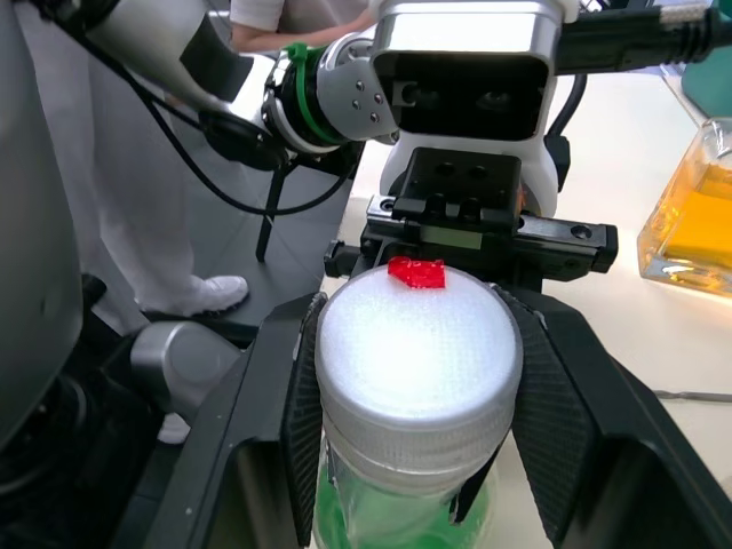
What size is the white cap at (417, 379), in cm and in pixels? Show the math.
Real size ≈ 3.8 cm
Edges: (414, 492), (421, 289)
Size in the image = √((421 - 414)² + (492 - 289)²) = 203 px
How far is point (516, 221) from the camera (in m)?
0.130
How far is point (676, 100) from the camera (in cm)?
57.5
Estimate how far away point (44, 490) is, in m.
0.326
